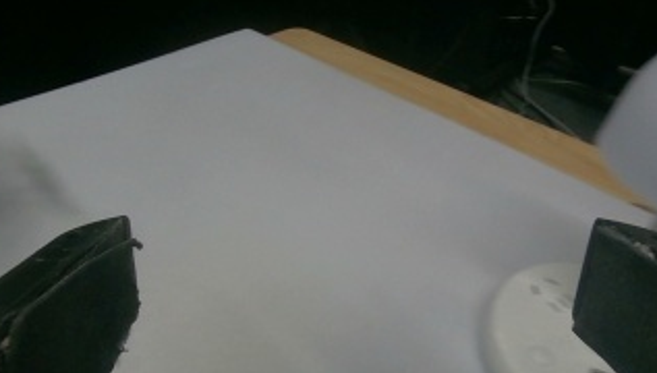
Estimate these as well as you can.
| depth of the spot at <566, 71> | 1.9 m |
| the spot at <649, 148> compared to the spot at <537, 81>, nearer | the spot at <649, 148> |
| the spot at <535, 23> camera range | 1.9 m |
